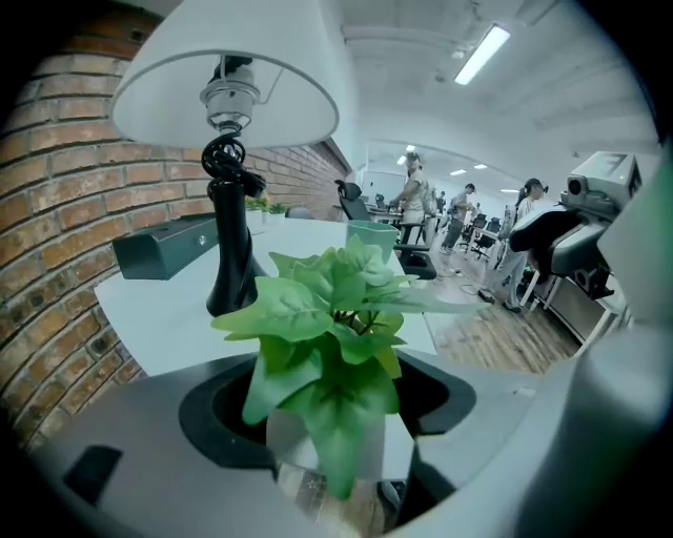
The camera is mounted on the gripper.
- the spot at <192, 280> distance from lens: 216 millimeters
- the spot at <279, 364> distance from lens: 72 millimeters
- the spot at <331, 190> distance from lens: 2048 millimeters
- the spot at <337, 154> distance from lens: 1774 millimeters
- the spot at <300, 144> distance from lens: 148 millimeters
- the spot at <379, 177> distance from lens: 3755 millimeters
